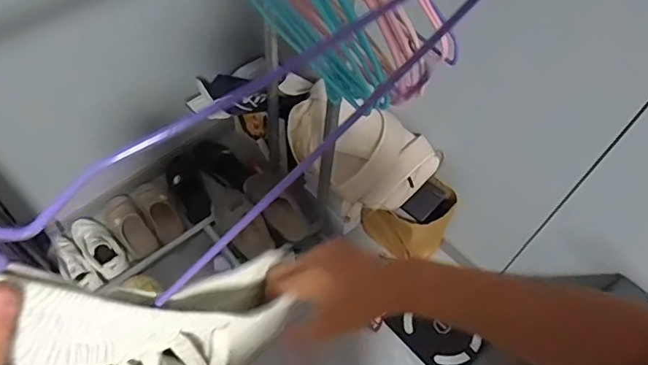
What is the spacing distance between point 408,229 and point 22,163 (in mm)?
1338

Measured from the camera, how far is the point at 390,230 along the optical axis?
1608 mm

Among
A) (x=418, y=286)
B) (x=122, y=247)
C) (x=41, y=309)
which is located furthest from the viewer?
(x=122, y=247)

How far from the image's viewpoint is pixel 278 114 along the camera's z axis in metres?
1.53

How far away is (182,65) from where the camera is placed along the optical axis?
70.64 inches

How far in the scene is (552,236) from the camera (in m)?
1.32

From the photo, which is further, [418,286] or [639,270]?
[639,270]

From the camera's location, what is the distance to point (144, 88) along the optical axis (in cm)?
180.4

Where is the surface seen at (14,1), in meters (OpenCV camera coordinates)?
(-0.961, -0.564, 1.473)

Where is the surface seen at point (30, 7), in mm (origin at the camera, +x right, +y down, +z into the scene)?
(-937, -558, 1514)

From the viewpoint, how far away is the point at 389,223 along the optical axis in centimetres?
159.1

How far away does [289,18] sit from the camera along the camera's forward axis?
592 mm

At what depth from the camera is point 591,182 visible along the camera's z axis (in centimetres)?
114.2

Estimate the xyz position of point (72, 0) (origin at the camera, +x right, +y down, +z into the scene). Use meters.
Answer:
(-0.831, -0.602, 1.574)

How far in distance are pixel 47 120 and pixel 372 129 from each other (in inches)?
45.03

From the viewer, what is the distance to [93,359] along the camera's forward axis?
0.29 m

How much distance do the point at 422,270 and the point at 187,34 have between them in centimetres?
152.7

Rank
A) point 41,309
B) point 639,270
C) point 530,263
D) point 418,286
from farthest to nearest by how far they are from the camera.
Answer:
1. point 530,263
2. point 639,270
3. point 418,286
4. point 41,309

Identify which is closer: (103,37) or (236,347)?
(236,347)

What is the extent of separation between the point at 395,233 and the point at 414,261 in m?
1.14

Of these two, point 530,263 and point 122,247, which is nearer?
point 530,263

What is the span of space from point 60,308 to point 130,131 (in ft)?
5.66

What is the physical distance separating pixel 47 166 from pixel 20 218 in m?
0.33
